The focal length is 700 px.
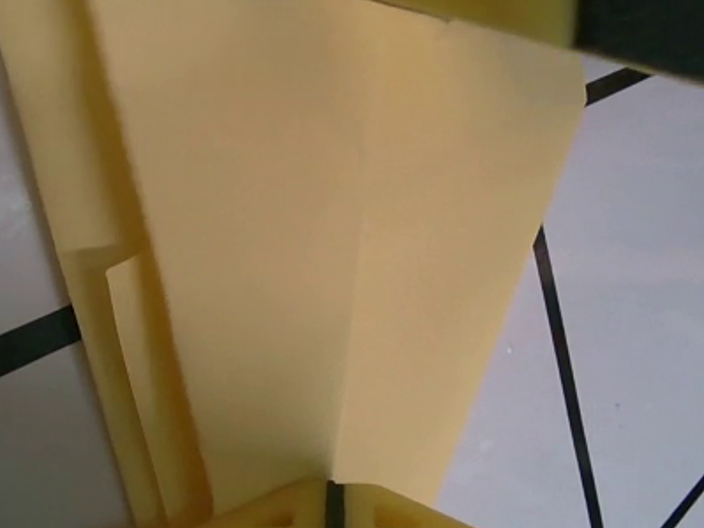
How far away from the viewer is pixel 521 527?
12.7 cm

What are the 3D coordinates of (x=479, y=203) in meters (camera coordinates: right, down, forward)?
(0.020, -0.010, 0.113)

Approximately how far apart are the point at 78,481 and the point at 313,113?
5.2 centimetres

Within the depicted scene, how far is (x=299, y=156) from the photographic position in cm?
8.8

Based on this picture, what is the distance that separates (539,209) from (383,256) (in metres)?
0.04

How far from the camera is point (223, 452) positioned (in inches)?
3.30

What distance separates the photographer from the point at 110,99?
0.239 ft

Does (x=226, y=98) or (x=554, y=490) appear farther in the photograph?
(x=554, y=490)

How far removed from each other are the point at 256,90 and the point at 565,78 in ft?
0.22

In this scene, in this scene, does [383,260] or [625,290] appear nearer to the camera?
[383,260]

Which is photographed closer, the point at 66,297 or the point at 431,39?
the point at 66,297

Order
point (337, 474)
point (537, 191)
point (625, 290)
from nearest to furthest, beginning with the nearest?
1. point (337, 474)
2. point (537, 191)
3. point (625, 290)

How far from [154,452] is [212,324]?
16 millimetres

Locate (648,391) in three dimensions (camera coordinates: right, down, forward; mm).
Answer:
(64, 28, 153)

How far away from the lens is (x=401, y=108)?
0.10 m

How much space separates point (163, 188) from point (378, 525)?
45 mm

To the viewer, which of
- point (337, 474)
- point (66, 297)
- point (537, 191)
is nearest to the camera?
point (66, 297)

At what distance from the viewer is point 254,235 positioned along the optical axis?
84mm

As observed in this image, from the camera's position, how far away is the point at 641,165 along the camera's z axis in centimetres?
14.7

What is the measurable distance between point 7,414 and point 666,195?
13.7cm

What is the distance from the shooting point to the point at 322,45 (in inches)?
3.52

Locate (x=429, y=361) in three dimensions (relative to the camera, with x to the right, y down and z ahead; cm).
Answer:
(1.2, 1.5, 10.7)

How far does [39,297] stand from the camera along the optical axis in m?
0.07
